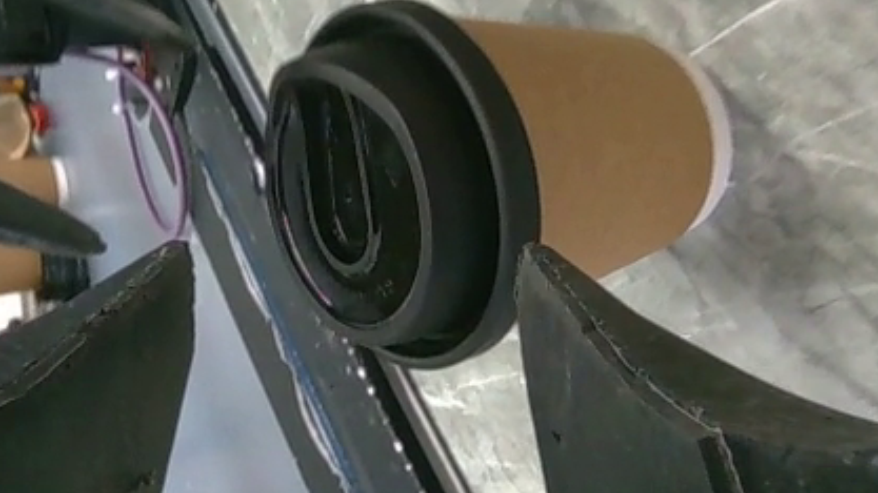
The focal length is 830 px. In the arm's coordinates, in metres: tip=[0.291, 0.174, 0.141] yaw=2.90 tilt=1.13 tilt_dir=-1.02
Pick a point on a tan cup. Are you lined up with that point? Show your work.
Tan cup: at (624, 116)
Going straight down, the gripper lands at: (525, 228)
Error right in the image ~ -0.012 m (measured in the arm's xy plane; from this camera angle, the point appears right of the landing spot)
Error up in the image ~ 0.019 m
Image right, in the arm's axes = (cos(yaw), sin(yaw)) = (cos(2.90), sin(2.90)) = (-0.971, 0.239)
Image up, in the arm's axes = (-sin(yaw), cos(yaw)) = (-0.239, -0.971)
Move = error right * image right + error up * image up = -0.012 * (-0.971, 0.239) + 0.019 * (-0.239, -0.971) = (0.007, -0.021) m
Goal = tip + move = (0.291, 0.174) + (0.007, -0.021) = (0.298, 0.153) m
Length of the move = sqrt(0.007**2 + (-0.021)**2) = 0.022 m
Lined up (within 0.02 m)? 0.022 >= 0.02, so no
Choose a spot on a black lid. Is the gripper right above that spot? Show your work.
Black lid: at (398, 215)
Going straight down, the gripper lands at: (525, 228)
Error right in the image ~ -0.024 m
Error up in the image ~ -0.001 m
Image right, in the arm's axes = (cos(yaw), sin(yaw)) = (cos(2.90), sin(2.90)) = (-0.971, 0.239)
Image up, in the arm's axes = (-sin(yaw), cos(yaw)) = (-0.239, -0.971)
Move = error right * image right + error up * image up = -0.024 * (-0.971, 0.239) + (-0.001) * (-0.239, -0.971) = (0.024, -0.005) m
Goal = tip + move = (0.291, 0.174) + (0.024, -0.005) = (0.315, 0.169) m
Length of the move = sqrt(0.024**2 + (-0.005)**2) = 0.025 m
Lined up (within 0.02 m)? 0.025 >= 0.02, so no
